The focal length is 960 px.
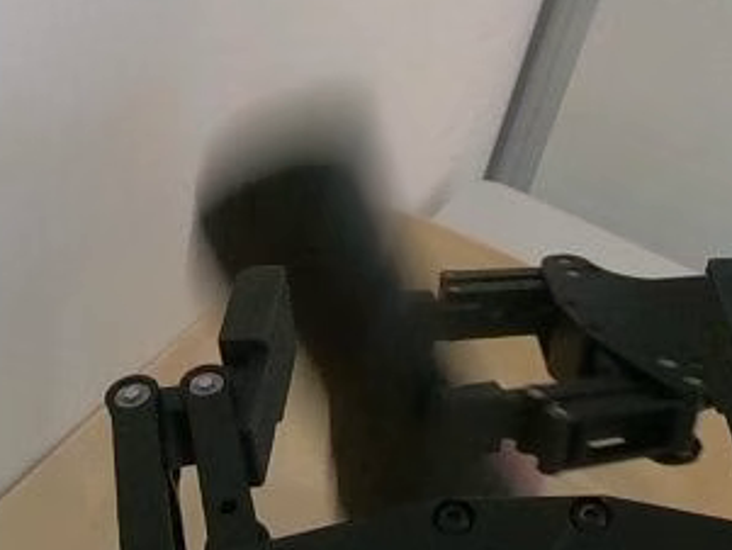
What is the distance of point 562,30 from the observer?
2.395 ft

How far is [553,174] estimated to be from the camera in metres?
0.784

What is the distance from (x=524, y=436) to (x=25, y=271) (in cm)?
15.0

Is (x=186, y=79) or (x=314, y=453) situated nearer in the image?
(x=186, y=79)

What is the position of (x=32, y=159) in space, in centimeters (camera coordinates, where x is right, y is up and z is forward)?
(-8.9, 3.1, 26.6)

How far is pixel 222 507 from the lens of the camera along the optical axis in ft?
0.474

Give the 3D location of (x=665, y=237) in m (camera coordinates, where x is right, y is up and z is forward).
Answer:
(0.247, 0.031, 0.769)

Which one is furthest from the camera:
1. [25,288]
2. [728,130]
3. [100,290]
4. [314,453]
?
[728,130]

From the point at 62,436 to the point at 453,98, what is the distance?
1.169 ft

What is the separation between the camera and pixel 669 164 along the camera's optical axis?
743 mm

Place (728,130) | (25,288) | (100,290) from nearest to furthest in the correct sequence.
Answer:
(25,288)
(100,290)
(728,130)

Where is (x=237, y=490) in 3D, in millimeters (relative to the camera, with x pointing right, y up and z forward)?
(-18, -31, 145)

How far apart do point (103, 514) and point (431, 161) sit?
331 millimetres

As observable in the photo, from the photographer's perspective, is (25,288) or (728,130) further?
(728,130)

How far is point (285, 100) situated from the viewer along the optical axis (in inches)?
15.57

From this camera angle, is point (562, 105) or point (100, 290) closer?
point (100, 290)

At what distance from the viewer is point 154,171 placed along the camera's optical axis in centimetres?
32.7

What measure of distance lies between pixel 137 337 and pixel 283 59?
0.120 meters

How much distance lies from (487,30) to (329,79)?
229 mm

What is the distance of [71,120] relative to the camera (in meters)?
0.274

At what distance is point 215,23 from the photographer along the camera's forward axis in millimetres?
319

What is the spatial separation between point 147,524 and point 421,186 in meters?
0.508

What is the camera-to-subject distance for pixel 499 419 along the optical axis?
0.830ft
